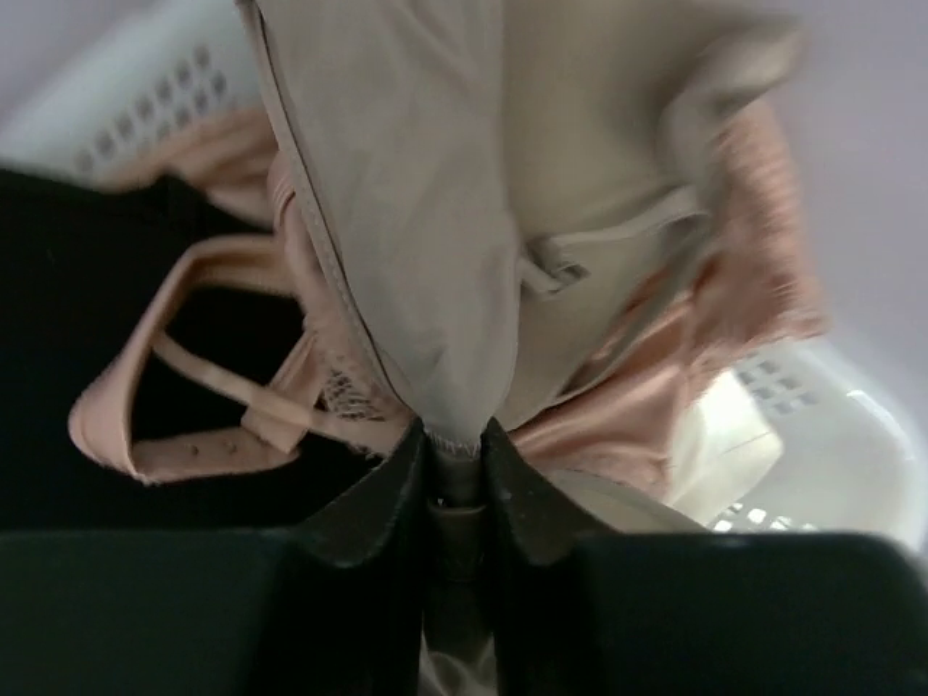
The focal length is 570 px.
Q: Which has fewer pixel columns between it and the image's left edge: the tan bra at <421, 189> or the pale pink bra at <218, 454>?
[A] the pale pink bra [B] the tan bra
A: [A]
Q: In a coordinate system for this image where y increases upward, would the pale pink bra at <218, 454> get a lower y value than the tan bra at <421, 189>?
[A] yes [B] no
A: [A]
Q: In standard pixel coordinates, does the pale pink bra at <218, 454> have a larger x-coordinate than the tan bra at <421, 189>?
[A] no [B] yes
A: [A]
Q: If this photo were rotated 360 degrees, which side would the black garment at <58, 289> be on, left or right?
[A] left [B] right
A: [A]
